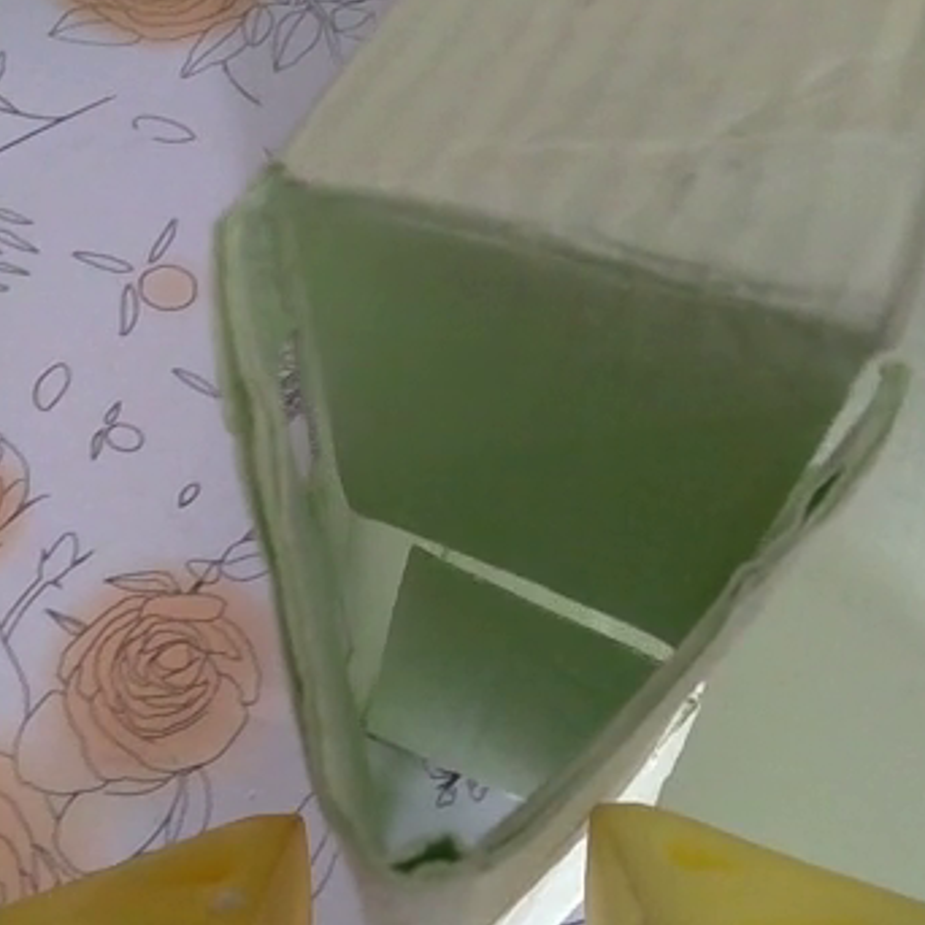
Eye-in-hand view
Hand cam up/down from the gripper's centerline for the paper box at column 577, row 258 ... up
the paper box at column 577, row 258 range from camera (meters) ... 0.061
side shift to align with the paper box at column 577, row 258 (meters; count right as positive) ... 0.007
